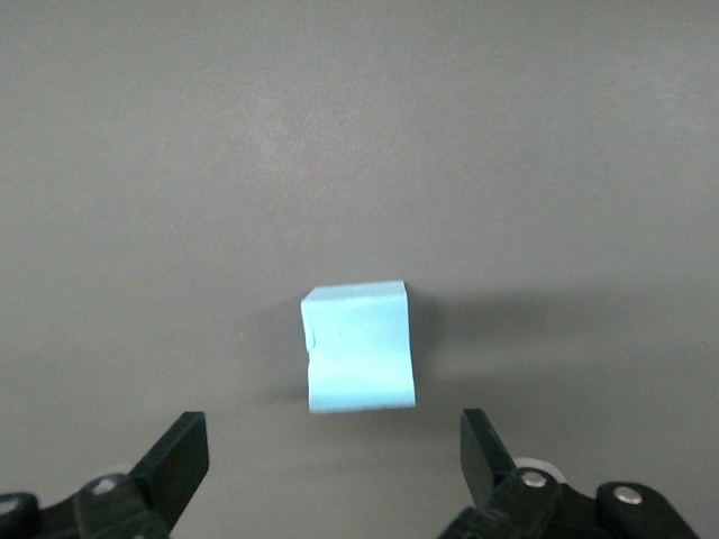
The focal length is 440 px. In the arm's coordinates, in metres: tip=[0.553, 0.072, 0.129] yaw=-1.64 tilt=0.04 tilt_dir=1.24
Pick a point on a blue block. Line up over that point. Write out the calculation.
Blue block: at (357, 361)
Where the gripper would land: (348, 385)
Offset right in the picture ≈ 0.005 m
Offset up in the picture ≈ 0.012 m
Picture right, in the arm's axes = (cos(yaw), sin(yaw)) = (cos(-1.64), sin(-1.64)) = (-0.069, -0.998)
Picture up, in the arm's axes = (-sin(yaw), cos(yaw)) = (0.998, -0.069)
Move = offset right · picture right + offset up · picture up = 0.005 · (-0.069, -0.998) + 0.012 · (0.998, -0.069) = (0.012, -0.006) m
New position = tip + move = (0.553, 0.072) + (0.012, -0.006) = (0.565, 0.066) m
Distance to move = √(0.012² + (-0.006)²) = 0.013 m
Already lined up (within 0.02 m)? 0.013 < 0.02, so yes
